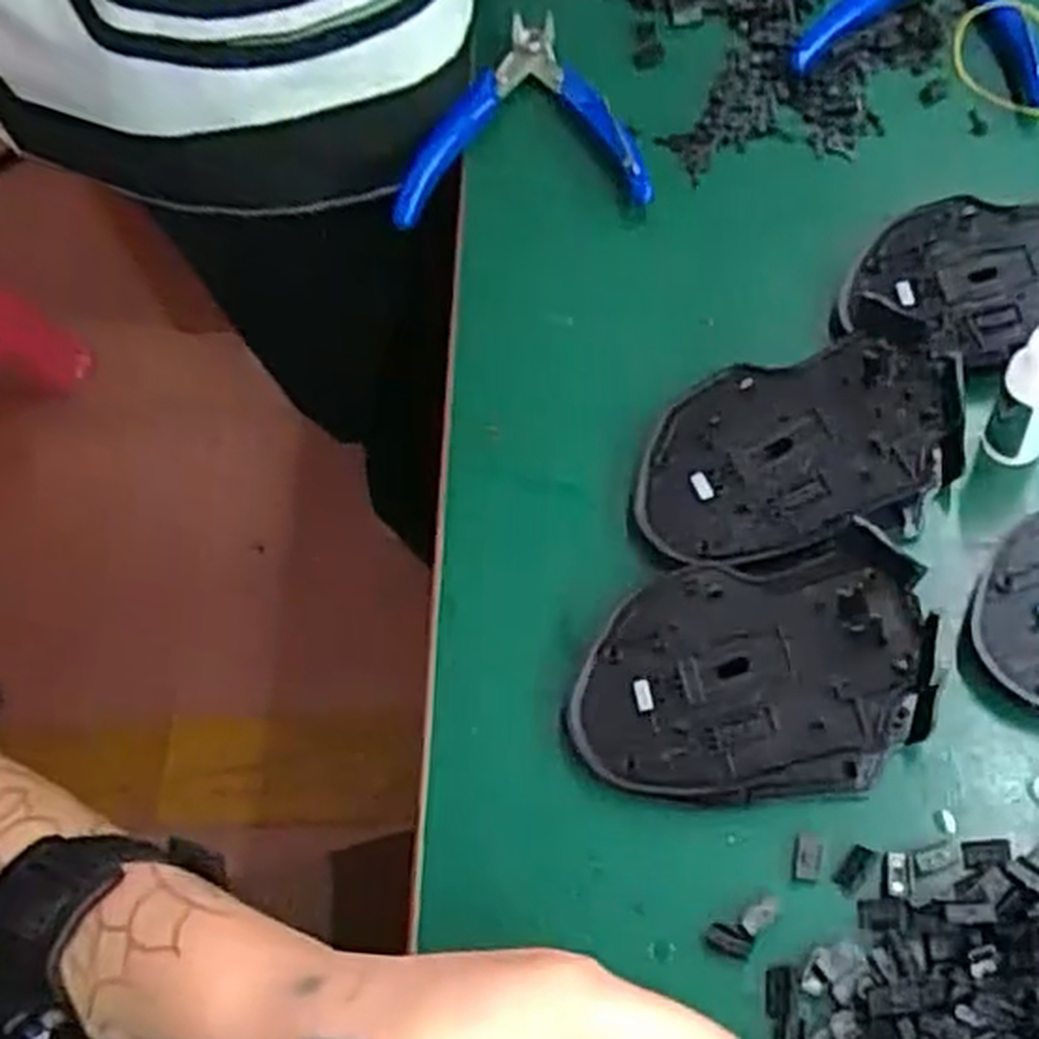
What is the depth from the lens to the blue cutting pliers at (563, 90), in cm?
47.1
